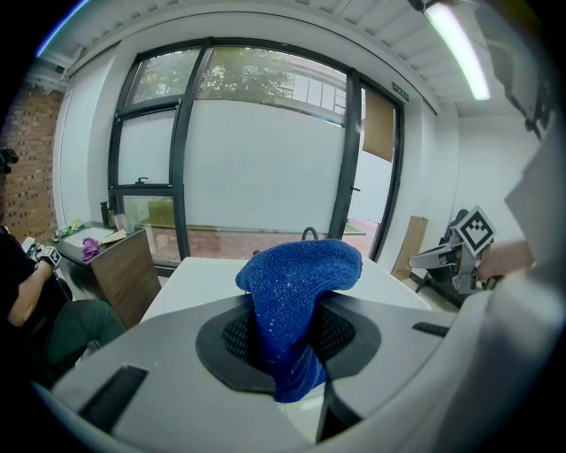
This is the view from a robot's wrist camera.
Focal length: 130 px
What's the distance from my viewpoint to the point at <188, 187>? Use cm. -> Somewhere near 104.3 centimeters.
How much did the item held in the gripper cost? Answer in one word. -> Unknown
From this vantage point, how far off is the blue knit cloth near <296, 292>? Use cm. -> I'd estimate 7.6 centimeters.
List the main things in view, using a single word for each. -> Cloth, gripper, table, window, cabinet, person, wall, light
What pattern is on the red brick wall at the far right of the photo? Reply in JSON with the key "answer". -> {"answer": "The brick wall is at the far left of the photo, not the far right; it shows rows of brown bricks."}
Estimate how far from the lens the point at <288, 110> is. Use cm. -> It's 102.0 centimeters away.
